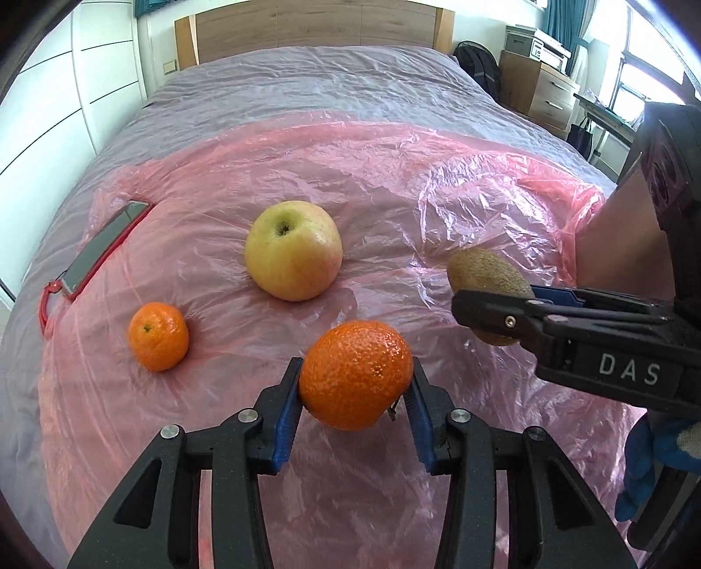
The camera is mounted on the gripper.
From where the picture was taken, the yellow-green apple seen at (293,251) is about 15.6 centimetres away.
From the viewpoint of this photo, the surface at (295,475) is 11.5 centimetres away.
The large mandarin seen at (356,374) sits 8.8 centimetres from the camera.
The grey-covered bed seen at (306,88) has a depth from the camera of 54.5 centimetres.
The 3D distance between the large mandarin seen at (356,374) and the surface at (210,441) comes to 5.4 centimetres.
The camera depth at the smaller mandarin seen at (158,335) is 13.3 centimetres.
The z-distance from the camera to the kiwi seen at (486,280) is 12.9 centimetres.
